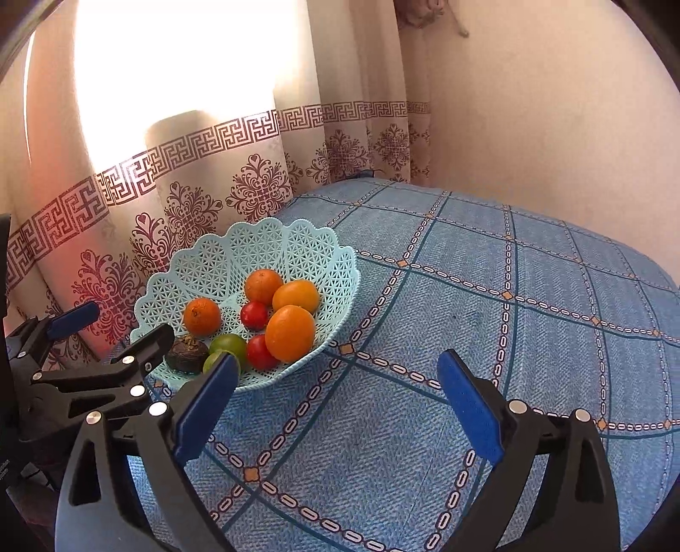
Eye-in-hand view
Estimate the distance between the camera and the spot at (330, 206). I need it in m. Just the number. 0.429
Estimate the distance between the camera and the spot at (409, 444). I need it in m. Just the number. 0.148
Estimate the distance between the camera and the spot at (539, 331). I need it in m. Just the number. 0.198
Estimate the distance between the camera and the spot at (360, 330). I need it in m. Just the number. 0.229
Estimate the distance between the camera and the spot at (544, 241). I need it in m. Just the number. 0.308
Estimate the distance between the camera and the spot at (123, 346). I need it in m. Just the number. 0.218
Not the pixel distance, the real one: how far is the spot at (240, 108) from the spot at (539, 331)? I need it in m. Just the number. 0.502
